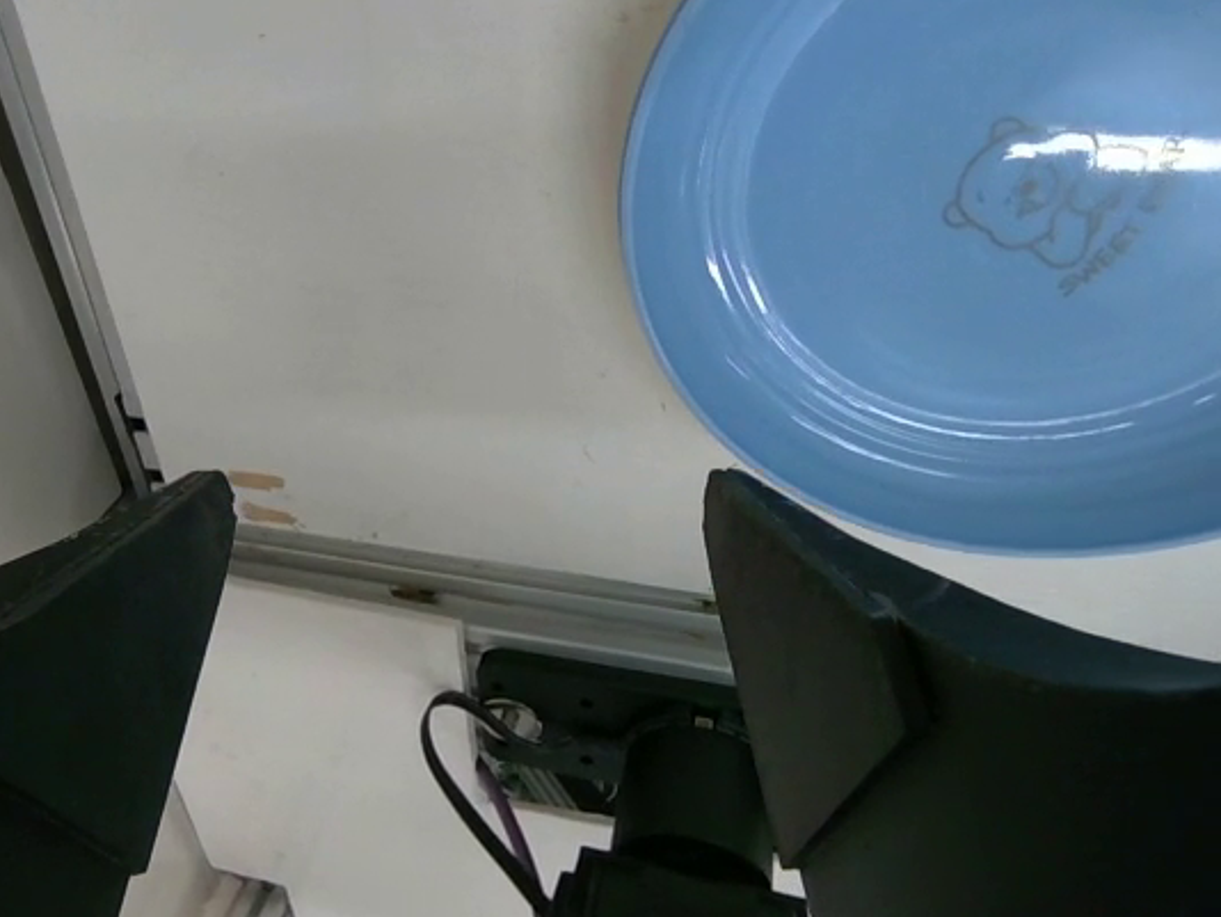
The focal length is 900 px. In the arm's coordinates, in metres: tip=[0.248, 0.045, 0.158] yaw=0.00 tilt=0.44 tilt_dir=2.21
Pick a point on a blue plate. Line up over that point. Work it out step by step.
Blue plate: at (924, 181)
Where the gripper would land: (608, 205)
Gap right in the image ~ 0.084 m
Gap up in the image ~ 0.017 m
Image right, in the arm's axes = (cos(yaw), sin(yaw)) = (cos(0.00), sin(0.00)) = (1.000, 0.000)
Image up, in the arm's axes = (-sin(yaw), cos(yaw)) = (0.000, 1.000)
Move = gap right * image right + gap up * image up = 0.084 * (1.000, 0.000) + 0.017 * (0.000, 1.000) = (0.084, 0.017) m
New position = tip + move = (0.248, 0.045) + (0.084, 0.017) = (0.332, 0.062) m
Length of the move = sqrt(0.084**2 + 0.017**2) = 0.086 m
Already lined up (within 0.02 m)? 0.086 >= 0.02, so no
